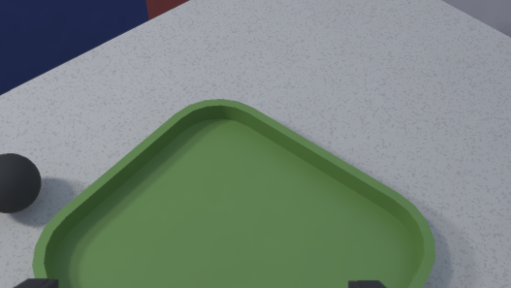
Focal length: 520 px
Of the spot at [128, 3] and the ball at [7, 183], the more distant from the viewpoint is the spot at [128, 3].
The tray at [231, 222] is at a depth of 0.265 m.
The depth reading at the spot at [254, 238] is 0.260 m.
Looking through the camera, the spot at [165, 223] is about 0.263 m away.
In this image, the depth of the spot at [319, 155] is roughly 0.279 m.
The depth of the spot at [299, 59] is 0.348 m.
